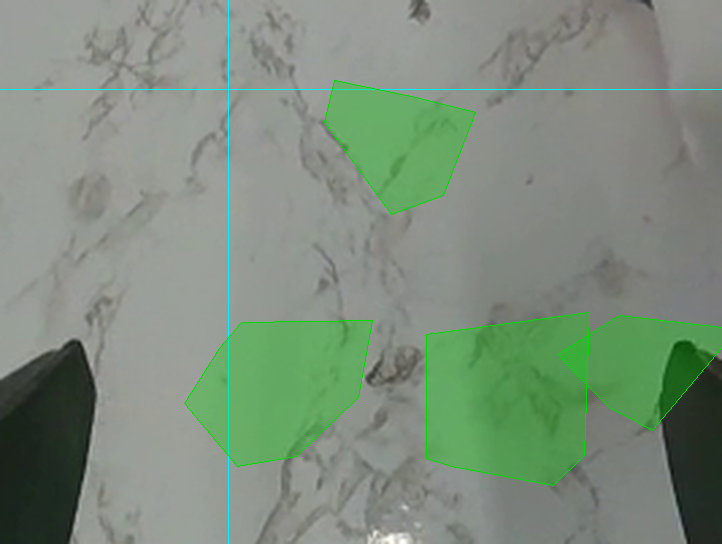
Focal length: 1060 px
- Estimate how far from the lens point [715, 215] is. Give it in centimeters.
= 20.9
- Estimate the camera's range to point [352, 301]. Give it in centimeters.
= 23.7
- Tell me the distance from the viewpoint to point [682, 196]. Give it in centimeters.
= 21.3
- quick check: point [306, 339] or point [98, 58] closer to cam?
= point [306, 339]
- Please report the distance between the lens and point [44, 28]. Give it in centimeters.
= 29.0
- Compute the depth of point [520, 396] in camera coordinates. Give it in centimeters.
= 21.8
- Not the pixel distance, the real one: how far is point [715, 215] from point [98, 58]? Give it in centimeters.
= 16.3
